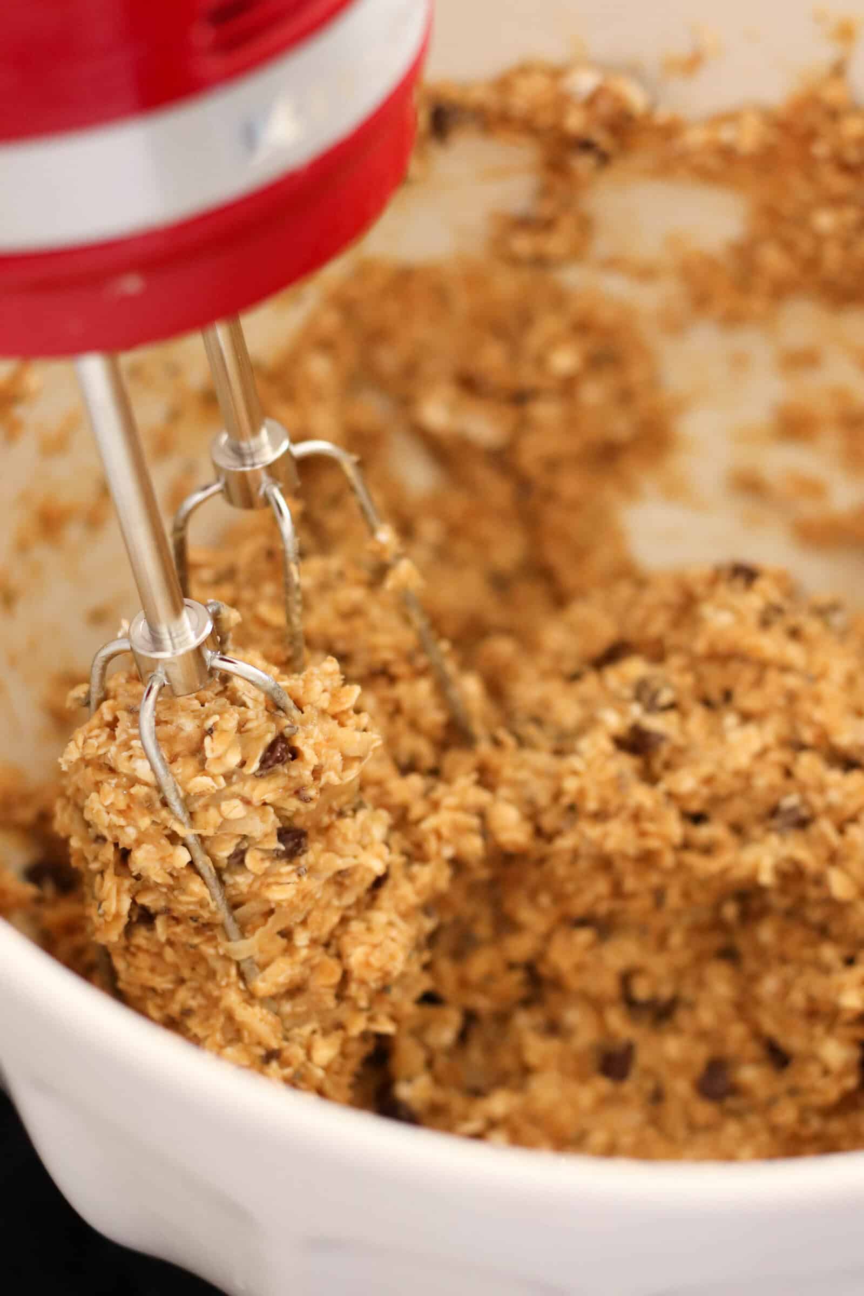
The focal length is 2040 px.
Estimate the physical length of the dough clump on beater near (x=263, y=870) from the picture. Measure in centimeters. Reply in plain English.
Measured end to end, the dough clump on beater near (x=263, y=870) is approximately 9.0 centimetres.

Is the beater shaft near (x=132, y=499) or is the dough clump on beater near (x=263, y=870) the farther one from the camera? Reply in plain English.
From the camera's viewpoint, the farther of the beater shaft near (x=132, y=499) and the dough clump on beater near (x=263, y=870) is the dough clump on beater.

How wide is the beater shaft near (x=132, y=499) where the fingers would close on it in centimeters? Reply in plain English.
The beater shaft near (x=132, y=499) measures 0.7 centimetres across.

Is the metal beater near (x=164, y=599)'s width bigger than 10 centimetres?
no

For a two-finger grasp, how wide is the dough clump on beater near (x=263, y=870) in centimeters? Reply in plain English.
The dough clump on beater near (x=263, y=870) is roughly 6.0 centimetres across.

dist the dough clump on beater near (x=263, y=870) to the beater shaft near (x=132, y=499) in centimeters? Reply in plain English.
The 3D distance between the dough clump on beater near (x=263, y=870) and the beater shaft near (x=132, y=499) comes to 8.6 centimetres.

